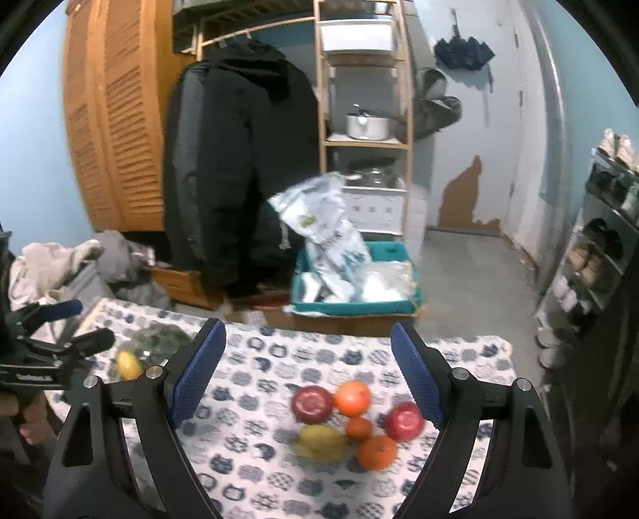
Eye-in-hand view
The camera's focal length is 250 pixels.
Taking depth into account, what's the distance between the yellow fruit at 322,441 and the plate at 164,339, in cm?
Roughly 44.5 cm.
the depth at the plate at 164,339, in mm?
Roughly 511 mm.
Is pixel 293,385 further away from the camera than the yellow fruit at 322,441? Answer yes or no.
Yes.
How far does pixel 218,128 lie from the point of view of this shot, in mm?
Roughly 568 mm.
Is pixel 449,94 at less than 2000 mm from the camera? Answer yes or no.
Yes.
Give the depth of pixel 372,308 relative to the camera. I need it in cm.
Roughly 60.9 cm.
